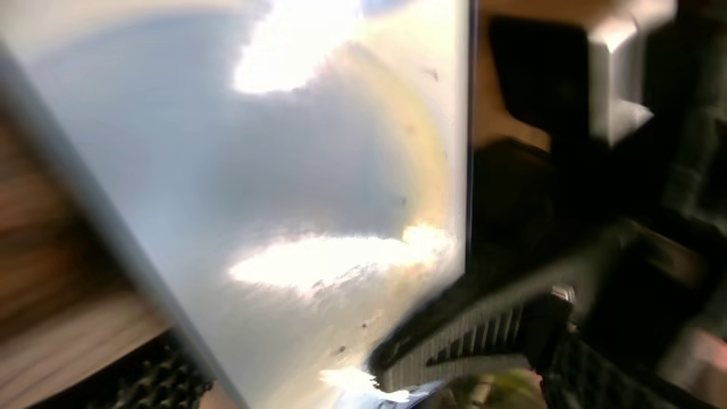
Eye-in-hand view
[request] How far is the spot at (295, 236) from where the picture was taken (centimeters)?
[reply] 8.0 centimeters
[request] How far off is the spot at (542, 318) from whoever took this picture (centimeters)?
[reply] 11.2 centimeters
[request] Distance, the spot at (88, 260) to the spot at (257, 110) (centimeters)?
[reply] 5.4 centimeters
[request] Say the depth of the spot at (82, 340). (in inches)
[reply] 3.5 inches
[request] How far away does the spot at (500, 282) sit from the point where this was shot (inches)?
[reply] 4.4 inches
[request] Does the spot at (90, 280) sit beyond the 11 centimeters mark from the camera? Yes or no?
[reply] no
